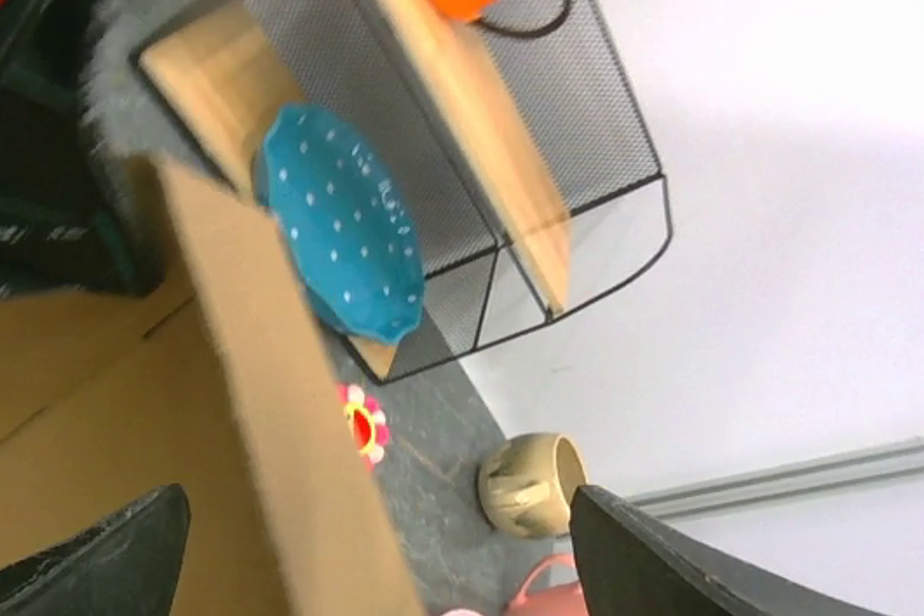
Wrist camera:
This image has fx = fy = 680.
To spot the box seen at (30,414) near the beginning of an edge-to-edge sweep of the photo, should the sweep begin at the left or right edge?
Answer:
left
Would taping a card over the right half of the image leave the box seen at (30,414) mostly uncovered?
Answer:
yes
